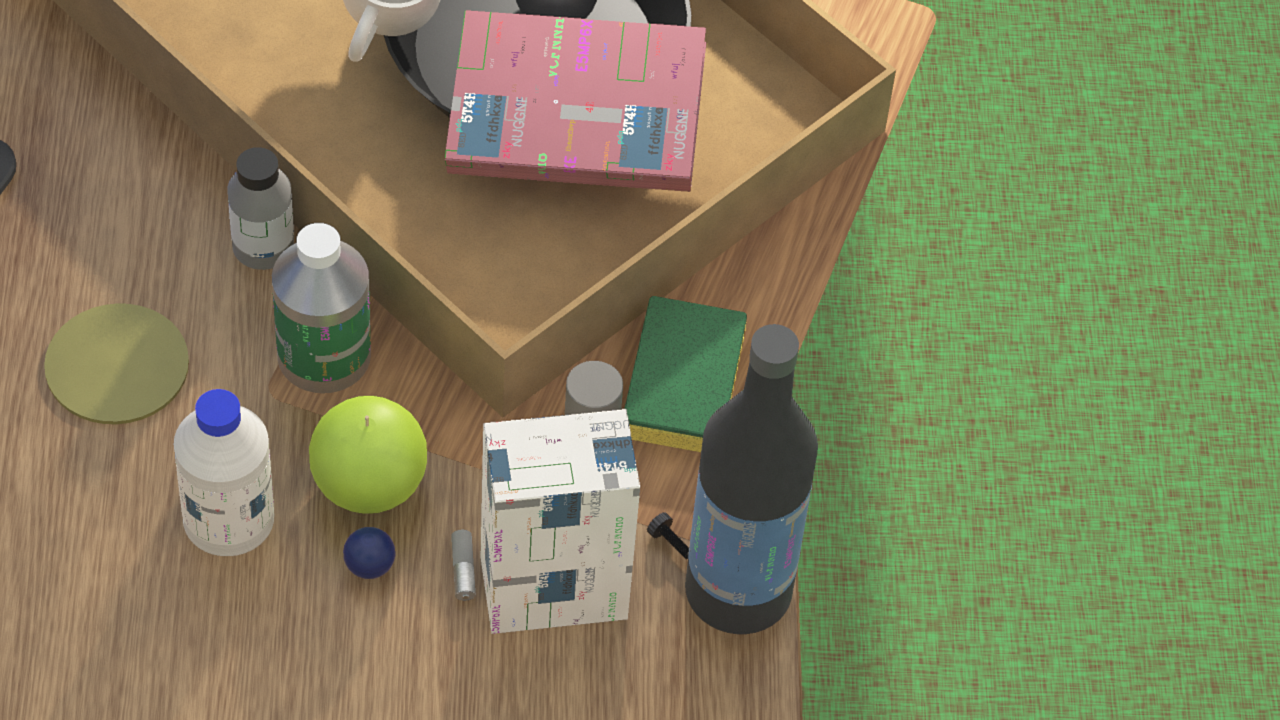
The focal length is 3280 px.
### Distance of the bottle at (224, 475) from the lens? Report lengths in m. Digits only.
2.22

### Need depth of the ball at (369, 552) from the camera. Report lengths in m. Digits only.
2.27

### Estimate how far the bolt at (664, 530) lies from the bottle at (224, 475) in the physical scene. Report lengths in m. Digits only.
0.32

### The spot at (1247, 15) vs the coaster at (116, 363): is the first one farther from the camera?
Yes

